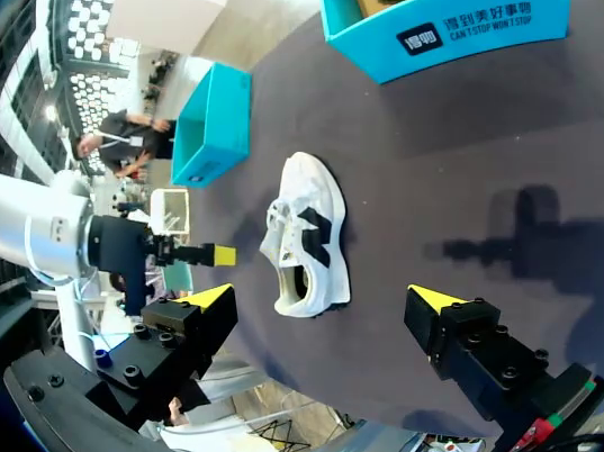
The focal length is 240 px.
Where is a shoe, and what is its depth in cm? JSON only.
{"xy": [304, 219], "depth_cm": 37.2}
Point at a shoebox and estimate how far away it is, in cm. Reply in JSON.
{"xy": [212, 123], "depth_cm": 54.6}
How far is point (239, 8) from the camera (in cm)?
308.9
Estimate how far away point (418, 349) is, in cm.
29.7
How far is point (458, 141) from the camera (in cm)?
28.2
